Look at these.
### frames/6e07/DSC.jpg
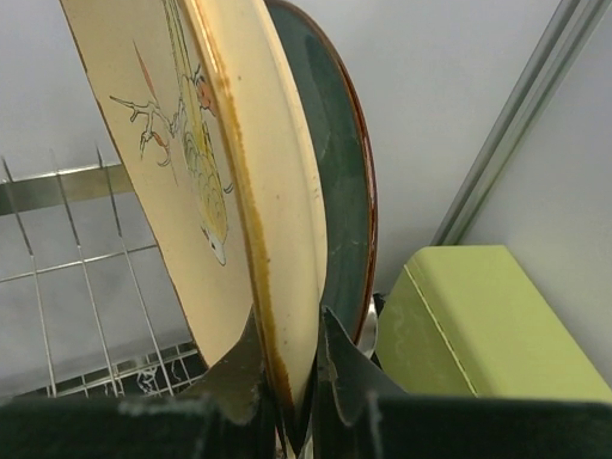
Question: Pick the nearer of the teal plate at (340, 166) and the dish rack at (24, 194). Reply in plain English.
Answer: The teal plate sits closer.

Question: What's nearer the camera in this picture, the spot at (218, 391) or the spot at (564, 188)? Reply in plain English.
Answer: Closer: the spot at (218, 391)

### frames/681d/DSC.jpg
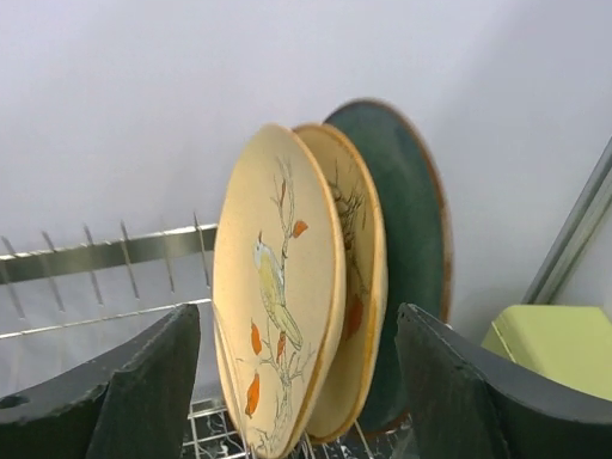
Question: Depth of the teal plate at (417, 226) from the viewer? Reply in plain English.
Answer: Around 23.0 cm.

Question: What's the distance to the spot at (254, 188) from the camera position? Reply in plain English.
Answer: 33.8 cm from the camera.

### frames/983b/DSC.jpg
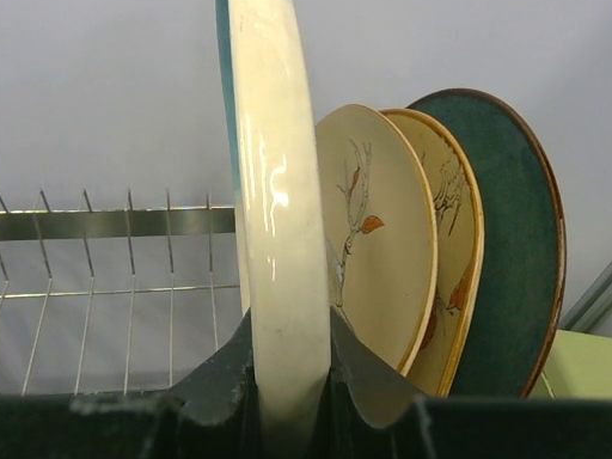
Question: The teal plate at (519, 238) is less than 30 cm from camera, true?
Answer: Yes

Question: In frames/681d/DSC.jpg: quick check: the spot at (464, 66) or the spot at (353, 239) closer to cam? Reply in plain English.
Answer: Should be the spot at (353, 239).

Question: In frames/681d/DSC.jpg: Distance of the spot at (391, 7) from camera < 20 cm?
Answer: No

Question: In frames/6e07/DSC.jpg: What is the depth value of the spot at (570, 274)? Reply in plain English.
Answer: I'd estimate 54.0 cm.

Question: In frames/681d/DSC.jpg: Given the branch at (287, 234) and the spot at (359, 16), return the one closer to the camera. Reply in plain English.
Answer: The branch at (287, 234) is in front.

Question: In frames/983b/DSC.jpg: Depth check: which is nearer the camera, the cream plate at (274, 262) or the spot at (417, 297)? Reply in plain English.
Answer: The cream plate at (274, 262).

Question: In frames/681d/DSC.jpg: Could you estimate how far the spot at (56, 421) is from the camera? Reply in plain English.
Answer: I'd say 6.3 cm.

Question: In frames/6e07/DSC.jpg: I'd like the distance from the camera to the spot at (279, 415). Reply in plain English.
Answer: 10.2 cm or so.

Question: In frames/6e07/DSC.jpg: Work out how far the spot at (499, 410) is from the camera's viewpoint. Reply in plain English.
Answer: I'd say 3.3 cm.

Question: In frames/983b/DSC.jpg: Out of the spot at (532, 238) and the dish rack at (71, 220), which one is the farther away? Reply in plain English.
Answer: The dish rack at (71, 220) lies farther out.

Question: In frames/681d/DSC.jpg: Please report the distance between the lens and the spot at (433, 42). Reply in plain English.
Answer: Its depth is about 40.6 cm.

